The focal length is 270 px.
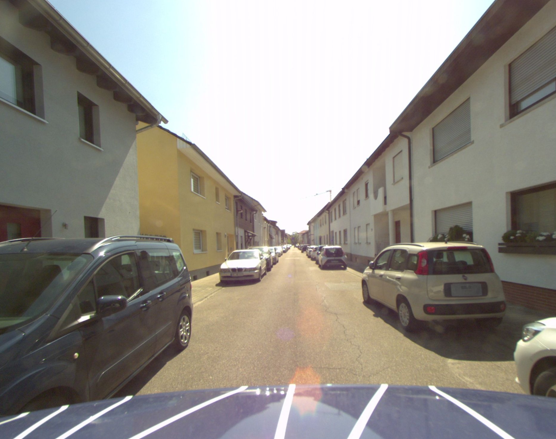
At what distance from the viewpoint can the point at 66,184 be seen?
6.18m

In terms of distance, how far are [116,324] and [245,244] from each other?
24.2 metres

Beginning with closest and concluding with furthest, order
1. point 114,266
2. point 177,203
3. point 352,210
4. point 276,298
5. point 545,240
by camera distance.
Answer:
point 114,266 < point 545,240 < point 276,298 < point 177,203 < point 352,210

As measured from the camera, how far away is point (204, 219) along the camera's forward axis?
14544 millimetres

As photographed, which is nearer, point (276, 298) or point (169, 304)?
point (169, 304)

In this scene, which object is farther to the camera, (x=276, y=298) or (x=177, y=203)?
(x=177, y=203)

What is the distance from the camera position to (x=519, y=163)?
18.5 ft

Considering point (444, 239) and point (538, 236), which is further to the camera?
point (444, 239)

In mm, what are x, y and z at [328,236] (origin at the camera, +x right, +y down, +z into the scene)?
(7374, 2492, 38793)

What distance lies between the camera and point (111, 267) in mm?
2924

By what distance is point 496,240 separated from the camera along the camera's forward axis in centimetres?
620

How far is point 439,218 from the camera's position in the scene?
9.07 meters

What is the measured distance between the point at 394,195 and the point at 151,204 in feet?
35.5

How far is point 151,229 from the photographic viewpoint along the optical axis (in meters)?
11.4

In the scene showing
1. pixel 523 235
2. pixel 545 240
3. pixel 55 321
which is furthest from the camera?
pixel 523 235

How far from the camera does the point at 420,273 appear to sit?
4.26 meters

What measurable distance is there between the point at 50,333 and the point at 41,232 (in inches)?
182

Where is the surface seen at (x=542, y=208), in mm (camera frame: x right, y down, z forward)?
(5670, -231, 5571)

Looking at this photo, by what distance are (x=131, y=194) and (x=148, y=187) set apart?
10.3ft

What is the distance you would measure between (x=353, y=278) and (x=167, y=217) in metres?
8.70

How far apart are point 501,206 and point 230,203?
1749 centimetres

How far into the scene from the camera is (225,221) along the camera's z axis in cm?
1877

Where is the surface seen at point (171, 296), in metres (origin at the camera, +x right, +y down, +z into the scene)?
(-1.53, 1.12, 3.94)
